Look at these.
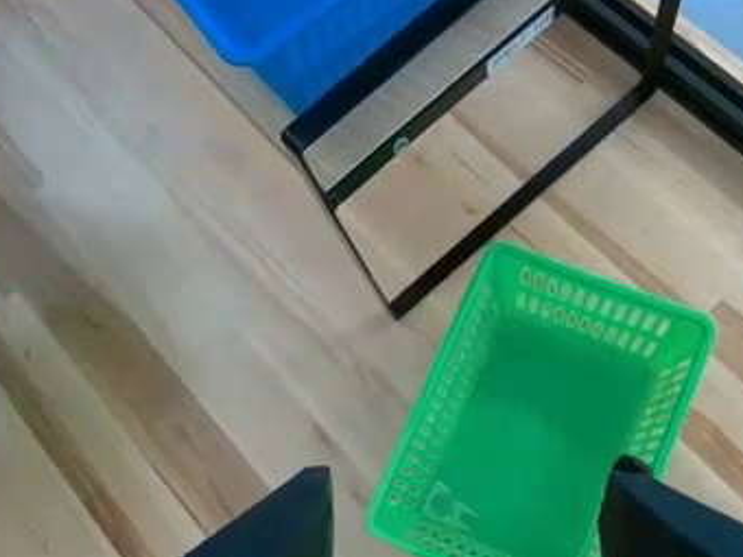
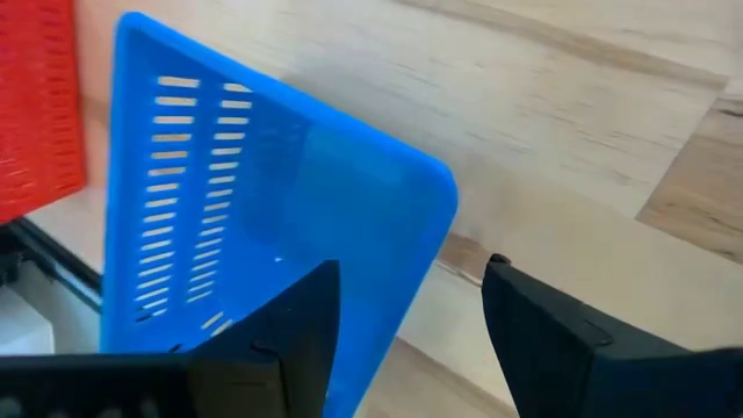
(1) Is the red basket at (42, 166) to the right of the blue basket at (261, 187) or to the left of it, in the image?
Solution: Left
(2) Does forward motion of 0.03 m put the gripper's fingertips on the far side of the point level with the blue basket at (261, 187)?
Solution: No
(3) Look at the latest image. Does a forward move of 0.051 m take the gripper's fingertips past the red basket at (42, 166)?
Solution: No
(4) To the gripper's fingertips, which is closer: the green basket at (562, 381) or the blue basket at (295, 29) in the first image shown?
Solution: The blue basket
